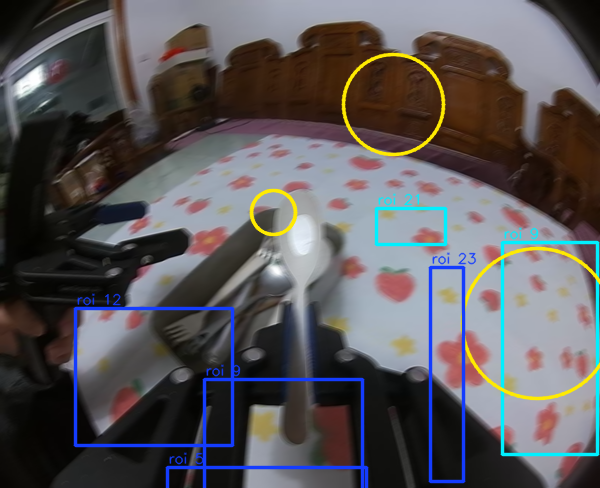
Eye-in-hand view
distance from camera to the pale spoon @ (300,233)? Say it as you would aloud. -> sixteen centimetres
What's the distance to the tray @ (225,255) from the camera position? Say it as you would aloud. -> twenty-seven centimetres
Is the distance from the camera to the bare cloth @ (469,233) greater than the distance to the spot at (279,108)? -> no
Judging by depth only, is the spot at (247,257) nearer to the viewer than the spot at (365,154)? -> yes
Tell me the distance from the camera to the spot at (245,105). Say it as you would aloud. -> one hundred forty-seven centimetres
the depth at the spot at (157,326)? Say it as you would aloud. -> nineteen centimetres
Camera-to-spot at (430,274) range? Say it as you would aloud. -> twenty-seven centimetres
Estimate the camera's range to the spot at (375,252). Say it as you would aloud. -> thirty centimetres
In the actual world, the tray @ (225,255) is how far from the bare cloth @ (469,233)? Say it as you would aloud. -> thirty-eight centimetres
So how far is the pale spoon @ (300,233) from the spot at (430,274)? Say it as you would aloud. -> twenty-one centimetres
